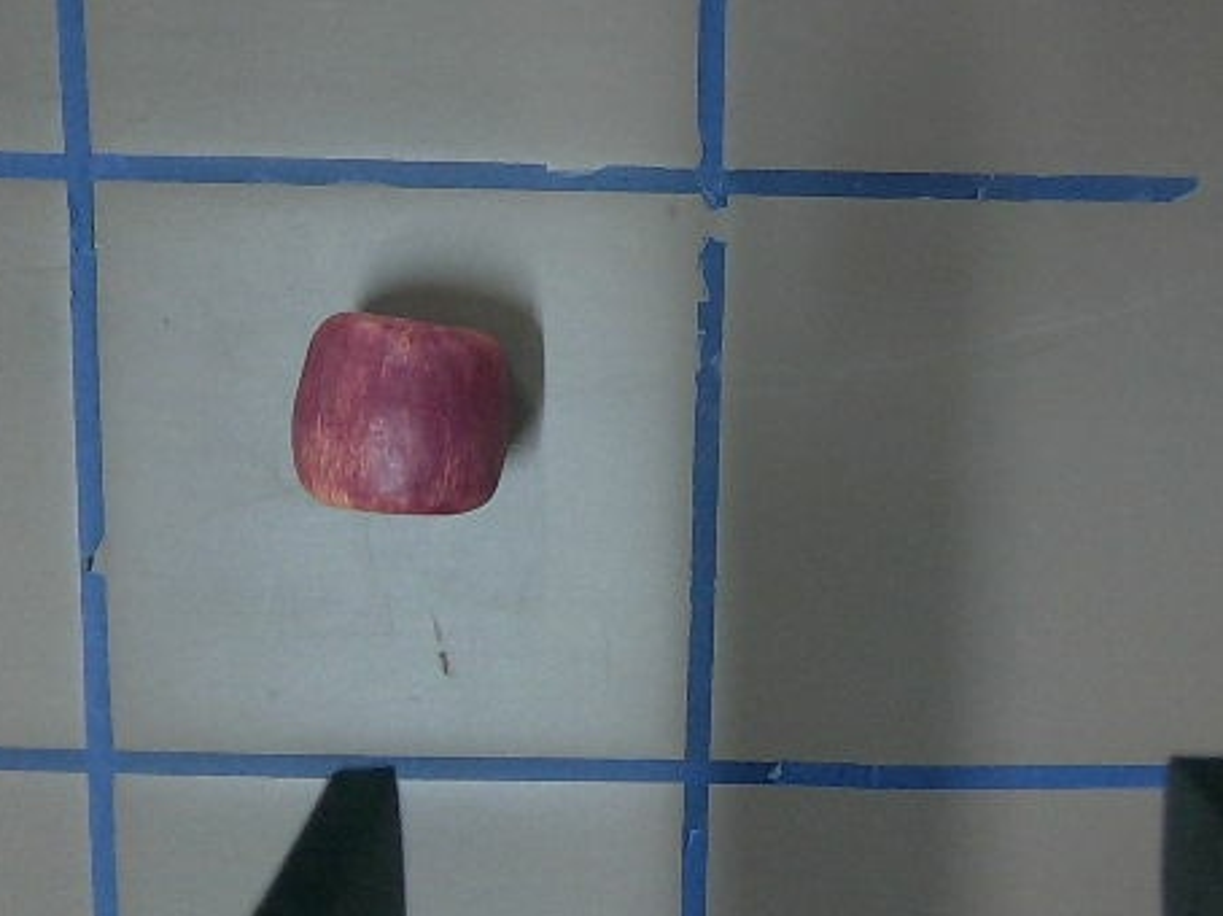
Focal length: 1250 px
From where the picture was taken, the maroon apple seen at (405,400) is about 426 millimeters away.
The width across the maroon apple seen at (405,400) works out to 76 millimeters.
